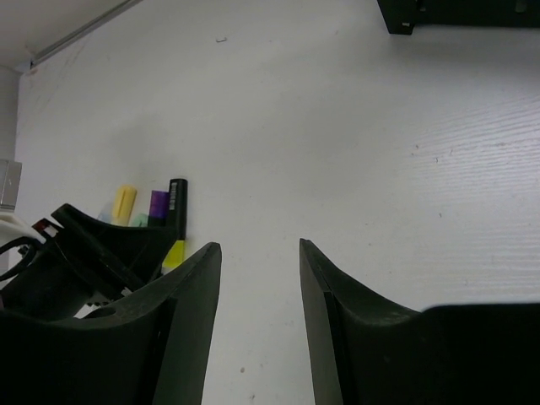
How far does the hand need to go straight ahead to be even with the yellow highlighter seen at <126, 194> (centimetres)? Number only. 21.0
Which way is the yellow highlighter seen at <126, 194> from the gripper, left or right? left
